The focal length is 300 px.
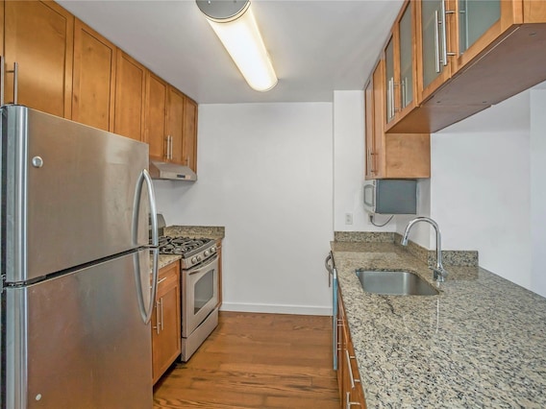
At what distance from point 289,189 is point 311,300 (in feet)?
4.09

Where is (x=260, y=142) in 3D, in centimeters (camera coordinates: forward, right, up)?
(340, -13, 70)

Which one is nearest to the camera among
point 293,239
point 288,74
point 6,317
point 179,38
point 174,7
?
point 6,317

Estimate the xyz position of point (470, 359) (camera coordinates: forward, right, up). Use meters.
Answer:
(0.83, 0.56, -0.44)

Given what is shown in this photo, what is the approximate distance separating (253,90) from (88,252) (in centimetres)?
224

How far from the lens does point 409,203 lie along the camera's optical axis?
7.36 feet

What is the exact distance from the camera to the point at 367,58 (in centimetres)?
220

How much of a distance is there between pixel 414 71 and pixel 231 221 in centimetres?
249

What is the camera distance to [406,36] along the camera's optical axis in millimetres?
1569

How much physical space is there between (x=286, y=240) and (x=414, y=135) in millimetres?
1782

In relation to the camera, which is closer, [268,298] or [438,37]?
[438,37]

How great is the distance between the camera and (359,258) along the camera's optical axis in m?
2.18

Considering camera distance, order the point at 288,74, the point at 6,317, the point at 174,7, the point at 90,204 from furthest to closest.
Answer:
the point at 288,74 > the point at 174,7 > the point at 90,204 > the point at 6,317

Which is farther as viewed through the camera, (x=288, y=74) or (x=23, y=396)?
(x=288, y=74)

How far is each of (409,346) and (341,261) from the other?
1188 mm

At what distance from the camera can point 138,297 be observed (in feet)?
5.11

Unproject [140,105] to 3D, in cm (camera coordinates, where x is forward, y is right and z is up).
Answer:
(240, -104, 78)

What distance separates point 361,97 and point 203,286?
7.75ft

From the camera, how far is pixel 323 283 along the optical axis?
3.30 metres

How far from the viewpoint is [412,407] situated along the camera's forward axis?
64 cm

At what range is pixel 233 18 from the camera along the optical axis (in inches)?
58.1

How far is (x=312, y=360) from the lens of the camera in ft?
7.91

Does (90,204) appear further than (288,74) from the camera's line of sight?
No
